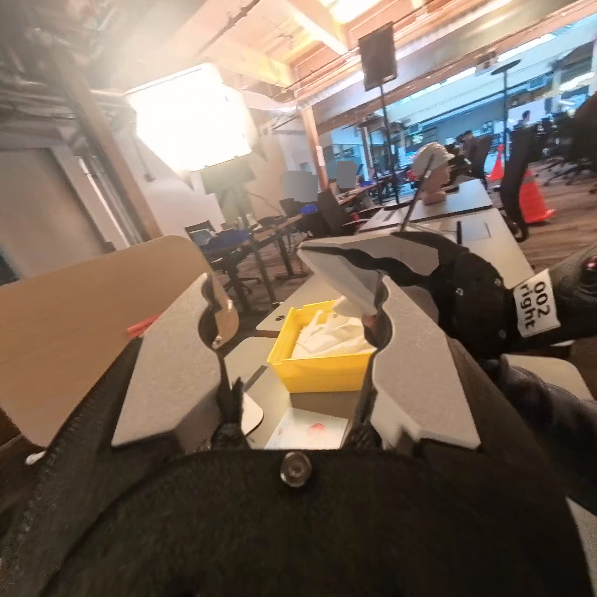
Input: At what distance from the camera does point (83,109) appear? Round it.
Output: 87 inches
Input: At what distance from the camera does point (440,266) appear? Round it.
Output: 7 inches
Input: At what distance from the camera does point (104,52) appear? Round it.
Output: 90 inches
